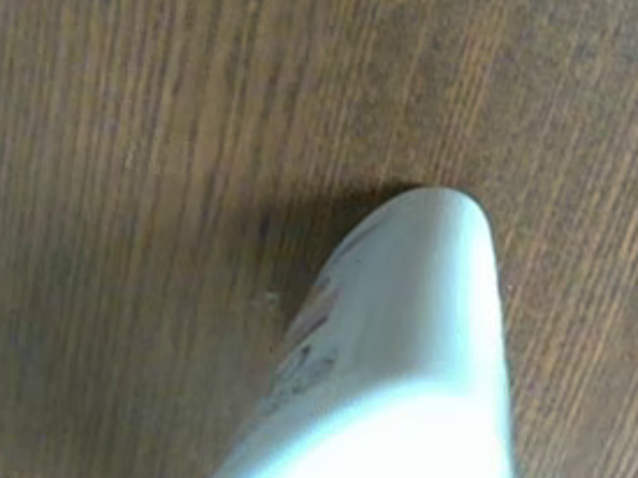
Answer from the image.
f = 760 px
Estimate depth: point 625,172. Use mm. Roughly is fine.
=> Approx. 151 millimetres
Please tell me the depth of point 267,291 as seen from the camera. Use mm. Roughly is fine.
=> Approx. 175 millimetres
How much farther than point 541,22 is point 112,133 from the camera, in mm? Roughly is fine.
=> Approx. 26 millimetres
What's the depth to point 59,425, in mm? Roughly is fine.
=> Approx. 199 millimetres
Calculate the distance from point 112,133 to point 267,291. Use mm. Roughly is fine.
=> Approx. 50 millimetres
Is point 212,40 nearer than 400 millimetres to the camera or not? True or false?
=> True
